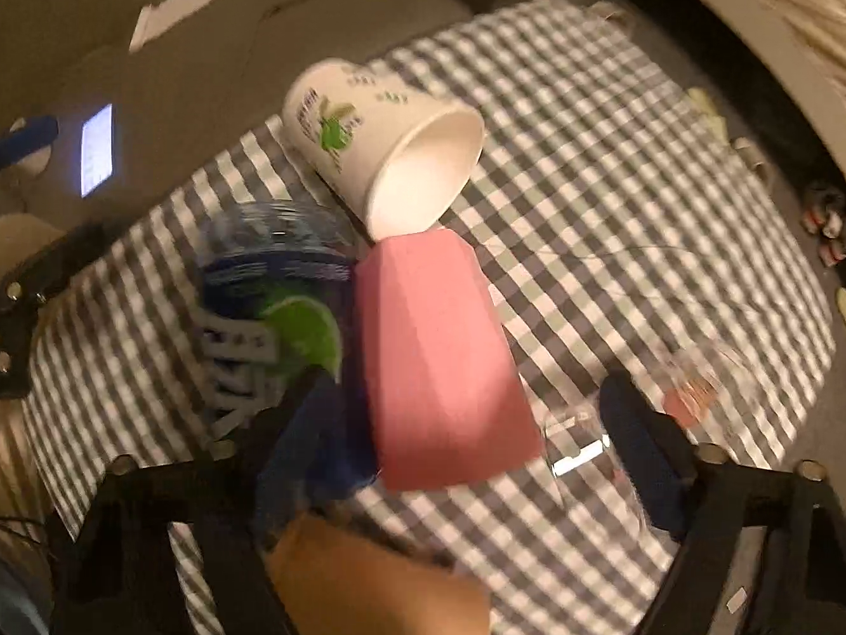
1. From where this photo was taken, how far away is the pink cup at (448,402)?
approx. 126 mm
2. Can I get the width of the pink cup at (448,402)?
approx. 54 mm
